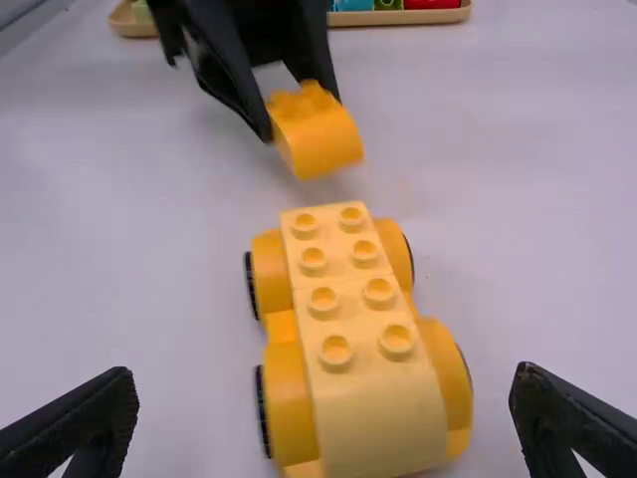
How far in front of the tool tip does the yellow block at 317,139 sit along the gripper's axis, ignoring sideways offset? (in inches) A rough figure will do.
Counting only the direction the gripper points, the yellow block at 317,139 is ahead of the jaw tips by 4 in.
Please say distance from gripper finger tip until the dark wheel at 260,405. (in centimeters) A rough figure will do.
Measured from the fingertips, the dark wheel at 260,405 is 2 cm away.
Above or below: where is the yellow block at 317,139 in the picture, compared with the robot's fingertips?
In the picture, the yellow block at 317,139 is above the robot's fingertips.
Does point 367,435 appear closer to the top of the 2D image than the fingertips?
No.
